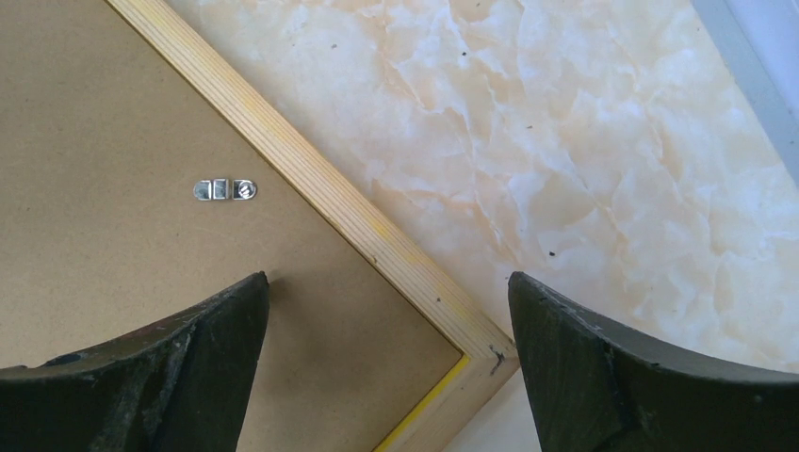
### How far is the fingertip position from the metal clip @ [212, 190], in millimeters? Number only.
78

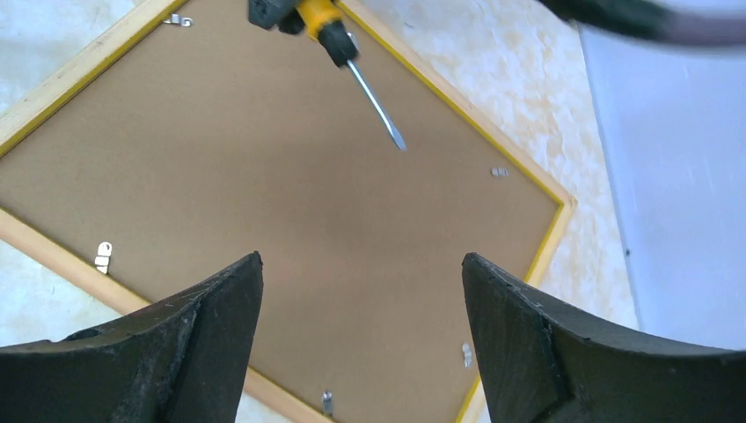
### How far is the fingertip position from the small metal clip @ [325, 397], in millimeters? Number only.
213

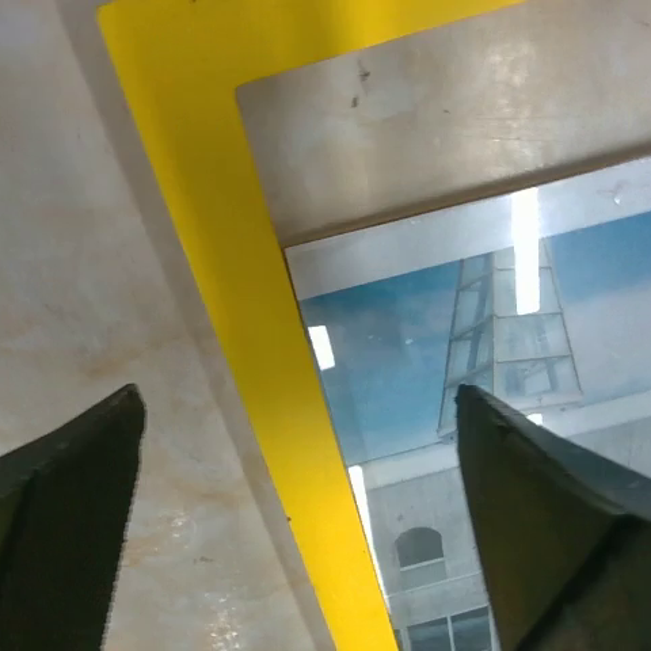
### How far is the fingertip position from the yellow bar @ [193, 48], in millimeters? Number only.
85

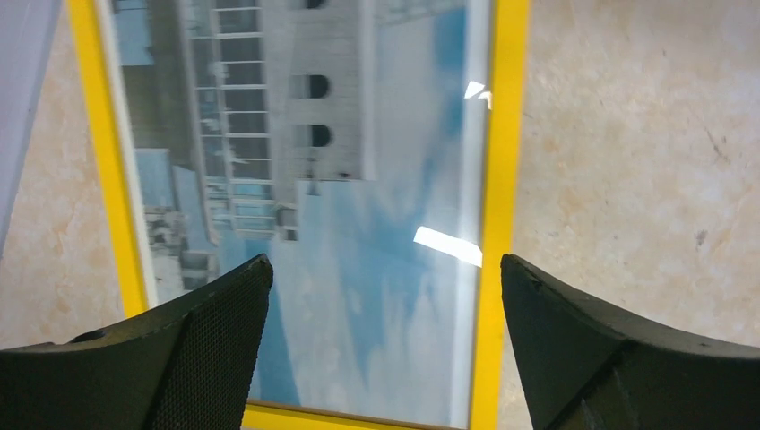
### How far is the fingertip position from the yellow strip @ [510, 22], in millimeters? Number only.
248

